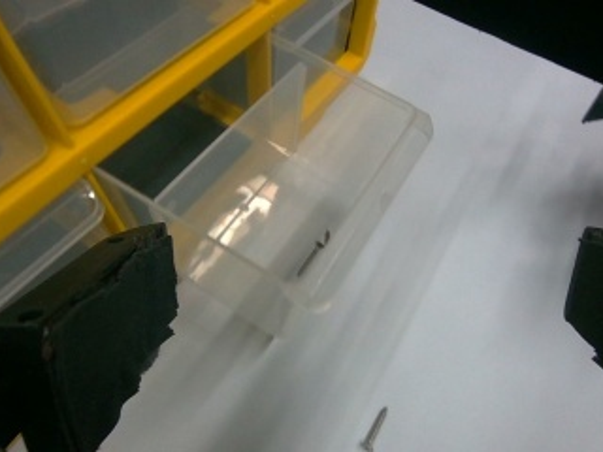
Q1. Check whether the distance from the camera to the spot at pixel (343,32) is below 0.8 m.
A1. yes

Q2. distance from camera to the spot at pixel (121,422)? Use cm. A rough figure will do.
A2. Estimated at 22 cm.

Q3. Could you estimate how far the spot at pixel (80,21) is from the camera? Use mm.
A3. That's 135 mm.

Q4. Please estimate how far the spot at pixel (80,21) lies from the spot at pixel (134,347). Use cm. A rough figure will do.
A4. It's about 11 cm.

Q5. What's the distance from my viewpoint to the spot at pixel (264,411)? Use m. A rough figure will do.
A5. Estimated at 0.22 m.

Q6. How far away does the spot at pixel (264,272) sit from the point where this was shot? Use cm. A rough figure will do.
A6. The depth is 15 cm.

